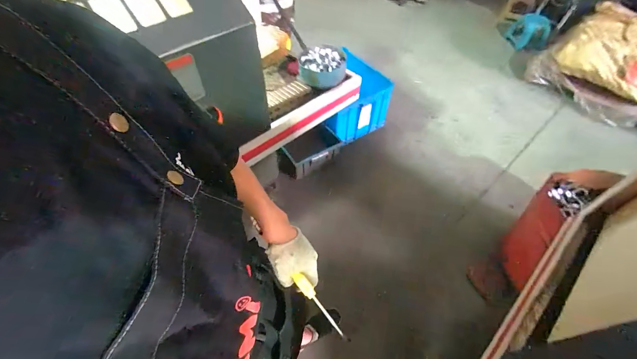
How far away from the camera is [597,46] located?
198.2 centimetres

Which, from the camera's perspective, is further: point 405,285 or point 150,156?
point 405,285

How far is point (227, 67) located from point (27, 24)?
2.520ft

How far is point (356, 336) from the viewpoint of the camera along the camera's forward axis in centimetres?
131.7

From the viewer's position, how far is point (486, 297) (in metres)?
1.316

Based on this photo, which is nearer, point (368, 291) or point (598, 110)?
point (368, 291)

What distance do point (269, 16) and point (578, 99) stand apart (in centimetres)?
243.0

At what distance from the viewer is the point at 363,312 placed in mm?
1385

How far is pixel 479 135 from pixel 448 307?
125.9cm

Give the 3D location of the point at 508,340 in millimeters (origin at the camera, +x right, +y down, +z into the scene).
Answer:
(408, 345, 619)

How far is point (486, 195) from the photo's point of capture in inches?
68.52

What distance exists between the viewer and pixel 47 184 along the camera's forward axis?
19.6 cm

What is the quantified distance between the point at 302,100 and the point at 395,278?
99.1cm

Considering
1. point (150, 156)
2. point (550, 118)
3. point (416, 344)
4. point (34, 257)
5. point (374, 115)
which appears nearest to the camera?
point (34, 257)

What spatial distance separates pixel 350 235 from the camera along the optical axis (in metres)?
1.605

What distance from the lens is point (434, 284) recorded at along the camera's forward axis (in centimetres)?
142.6

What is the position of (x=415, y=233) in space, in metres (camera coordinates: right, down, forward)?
(0.548, 0.306, 1.626)

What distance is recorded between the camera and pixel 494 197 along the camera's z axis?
1.724 m

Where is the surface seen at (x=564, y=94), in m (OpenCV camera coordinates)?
(1.866, -0.642, 2.184)

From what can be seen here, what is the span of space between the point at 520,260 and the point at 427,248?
41.4 cm

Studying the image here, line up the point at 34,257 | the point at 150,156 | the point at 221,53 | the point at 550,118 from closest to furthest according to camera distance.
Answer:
1. the point at 34,257
2. the point at 150,156
3. the point at 221,53
4. the point at 550,118

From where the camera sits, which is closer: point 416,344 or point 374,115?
point 416,344

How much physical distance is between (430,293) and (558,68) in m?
2.021
